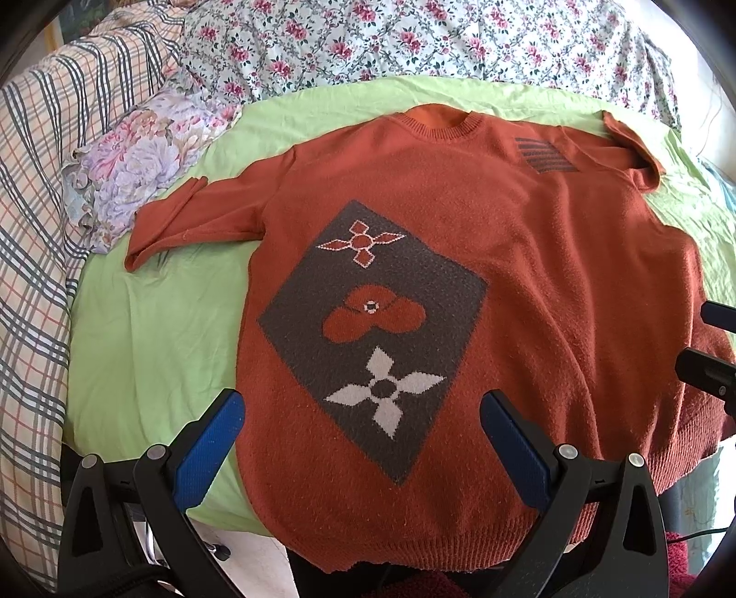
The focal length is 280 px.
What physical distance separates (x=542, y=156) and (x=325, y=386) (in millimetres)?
406

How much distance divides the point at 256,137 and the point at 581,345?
0.580m

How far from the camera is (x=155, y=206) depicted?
1.238ft

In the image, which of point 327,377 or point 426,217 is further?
point 426,217

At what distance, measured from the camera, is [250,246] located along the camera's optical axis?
0.284 m

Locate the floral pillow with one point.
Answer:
(134,166)

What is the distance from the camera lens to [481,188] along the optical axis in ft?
0.894

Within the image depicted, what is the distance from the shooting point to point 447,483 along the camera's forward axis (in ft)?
0.435

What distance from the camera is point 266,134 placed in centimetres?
44.0

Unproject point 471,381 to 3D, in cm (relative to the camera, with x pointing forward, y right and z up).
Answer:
(16.1, 6.5, -4.3)

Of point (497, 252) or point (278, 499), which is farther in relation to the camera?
point (497, 252)

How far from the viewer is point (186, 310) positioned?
24.8 cm

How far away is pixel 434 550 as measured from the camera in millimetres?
118

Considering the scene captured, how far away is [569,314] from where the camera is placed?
0.166 meters

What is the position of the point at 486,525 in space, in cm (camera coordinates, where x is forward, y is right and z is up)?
(11.6, 6.9, -12.1)

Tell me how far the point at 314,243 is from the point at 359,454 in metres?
0.180

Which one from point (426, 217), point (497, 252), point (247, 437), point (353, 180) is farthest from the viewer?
point (353, 180)

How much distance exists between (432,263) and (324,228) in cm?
10.8
